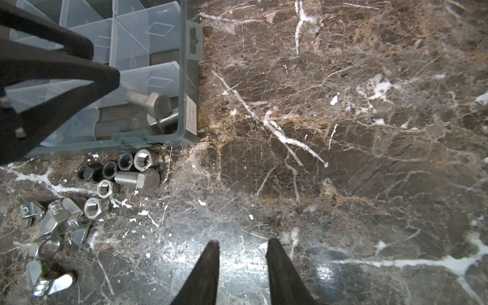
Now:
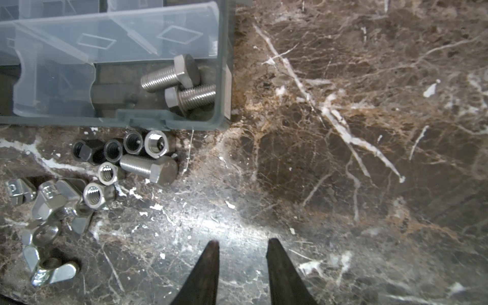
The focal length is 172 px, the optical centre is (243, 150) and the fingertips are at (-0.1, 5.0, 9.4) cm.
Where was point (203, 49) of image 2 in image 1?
[174, 90]
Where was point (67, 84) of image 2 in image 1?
[78, 123]
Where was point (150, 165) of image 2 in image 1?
[137, 176]
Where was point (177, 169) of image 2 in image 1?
[159, 179]
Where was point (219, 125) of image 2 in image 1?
[183, 136]
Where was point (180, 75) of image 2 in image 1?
[154, 104]
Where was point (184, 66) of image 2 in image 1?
[157, 99]
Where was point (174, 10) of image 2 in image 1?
[152, 67]
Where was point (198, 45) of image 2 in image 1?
[170, 87]
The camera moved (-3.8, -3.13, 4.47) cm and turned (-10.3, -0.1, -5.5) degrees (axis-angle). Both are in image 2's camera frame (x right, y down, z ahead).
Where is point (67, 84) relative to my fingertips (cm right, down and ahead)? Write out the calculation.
Match in image 1: (78, 123)
Lens distortion: small, but non-square pixels can throw off triangulation
Depth by eye: about 15.1 cm
Right of the camera: about -15.5 cm
Down from the camera: about -5.4 cm
From the fingertips = (right, down, depth) - fingertips = (-15.5, -5.4, 15.1) - (-0.1, 5.0, 9.4) = (-15.4, -10.4, 5.7) cm
Between the fingers? no
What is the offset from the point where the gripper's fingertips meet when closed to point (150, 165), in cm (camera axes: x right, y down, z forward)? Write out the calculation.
Match in image 1: (137, 176)
Lens distortion: small
Corrected for the turn = (137, 176) rotated by (10.3, 0.1, 5.5) degrees = (137, 135)
Parallax in y = 135 - 165 = -30 px
Pixels from centre = 135 - 150 = -15 px
Depth = (focal length * move down - pixels from centre * move ahead) / parallax = (172 * (-3.13) - (-15) * 4.47) / (-30) = (-538.36 - (-67.05)) / (-30) = -471.31 / (-30) = 15.7 cm
Right of the camera = (x - centre x) * depth / focal length = (150 - 243) * 15.7 / 172 = -8.5 cm
Down from the camera = (y - centre y) * depth / focal length = (165 - 150) * 15.7 / 172 = 1.4 cm
From the fingertips = (right, down, depth) - fingertips = (-8.5, 1.4, 15.7) - (-0.1, 5.0, 9.4) = (-8.4, -3.6, 6.3) cm
Between the fingers? no
